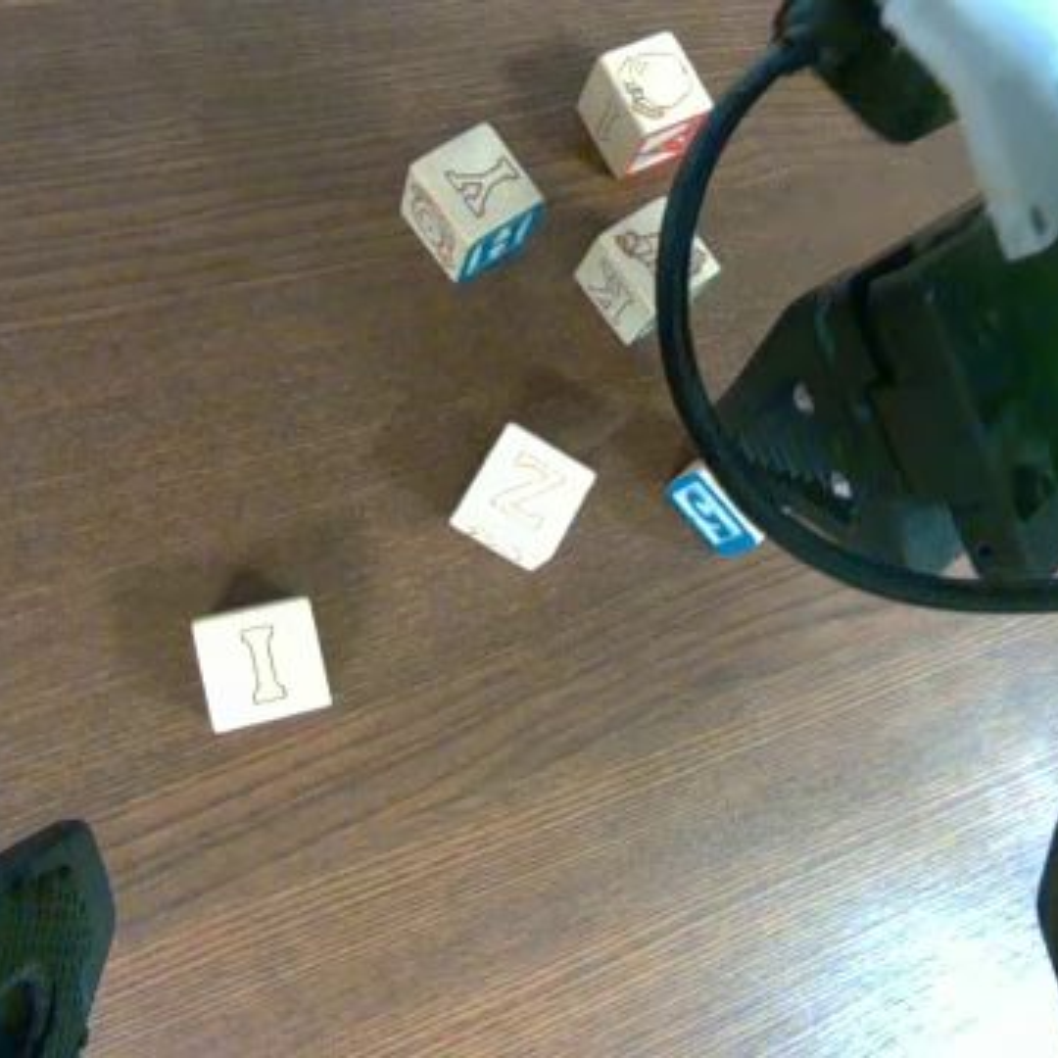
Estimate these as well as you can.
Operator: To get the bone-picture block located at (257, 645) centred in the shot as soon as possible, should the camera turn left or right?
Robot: left
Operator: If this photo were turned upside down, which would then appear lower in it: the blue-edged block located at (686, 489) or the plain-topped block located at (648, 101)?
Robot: the plain-topped block
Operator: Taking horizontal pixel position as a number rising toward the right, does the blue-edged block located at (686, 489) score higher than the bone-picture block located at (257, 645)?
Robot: yes
